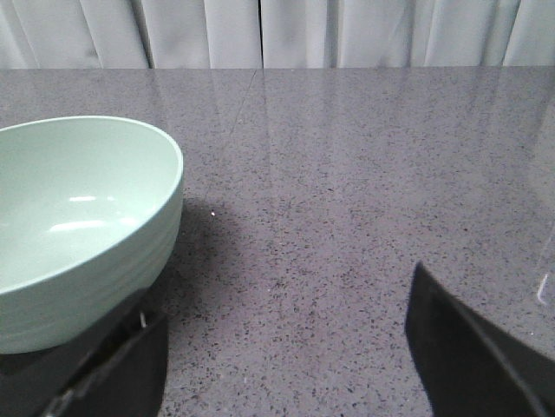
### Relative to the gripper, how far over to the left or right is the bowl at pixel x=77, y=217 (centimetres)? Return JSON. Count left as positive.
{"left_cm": 17.3}

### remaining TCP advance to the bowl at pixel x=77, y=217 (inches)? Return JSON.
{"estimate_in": 9.4}

